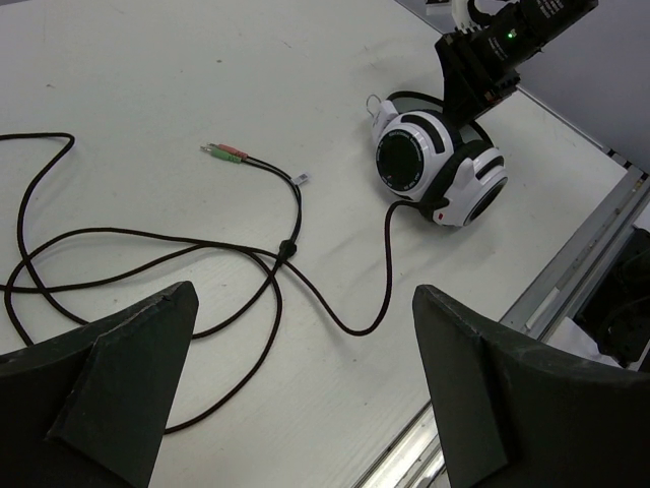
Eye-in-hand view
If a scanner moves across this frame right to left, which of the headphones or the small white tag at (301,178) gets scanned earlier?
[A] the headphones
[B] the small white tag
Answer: [A]
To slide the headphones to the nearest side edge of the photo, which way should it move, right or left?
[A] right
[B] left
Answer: [A]
